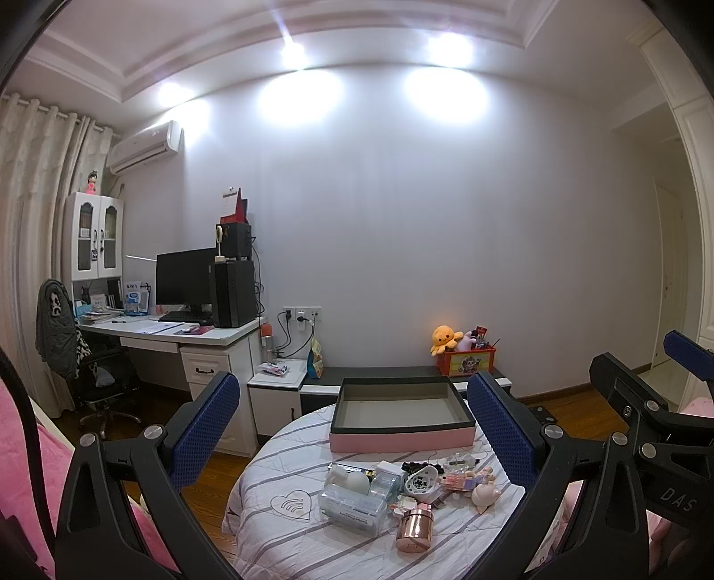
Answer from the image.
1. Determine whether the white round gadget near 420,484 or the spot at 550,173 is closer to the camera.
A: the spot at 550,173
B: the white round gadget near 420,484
B
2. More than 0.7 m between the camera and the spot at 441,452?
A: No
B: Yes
A
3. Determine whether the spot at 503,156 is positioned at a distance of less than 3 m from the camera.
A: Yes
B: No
A
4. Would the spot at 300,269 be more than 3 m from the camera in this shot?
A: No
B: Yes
A
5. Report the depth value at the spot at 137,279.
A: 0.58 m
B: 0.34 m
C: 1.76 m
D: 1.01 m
C
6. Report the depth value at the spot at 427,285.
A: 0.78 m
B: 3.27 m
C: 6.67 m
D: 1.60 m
D
